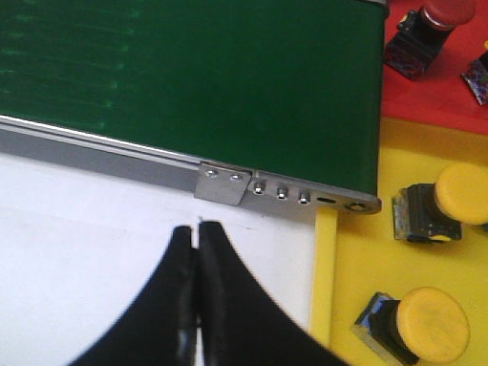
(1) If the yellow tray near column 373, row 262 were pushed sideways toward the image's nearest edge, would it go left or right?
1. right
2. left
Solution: 1.
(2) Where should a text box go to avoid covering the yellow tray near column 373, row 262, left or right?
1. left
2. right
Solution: 1.
